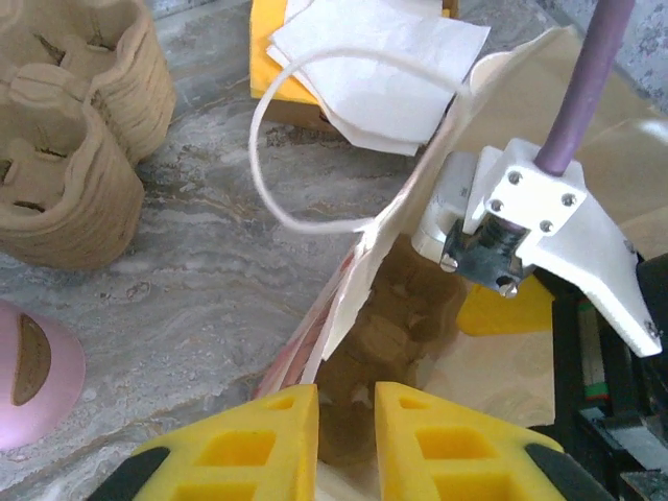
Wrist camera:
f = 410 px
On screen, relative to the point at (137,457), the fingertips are higher.
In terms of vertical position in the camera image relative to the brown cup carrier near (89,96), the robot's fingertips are further down.
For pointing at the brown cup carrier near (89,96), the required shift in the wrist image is up.
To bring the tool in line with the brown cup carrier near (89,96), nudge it left.
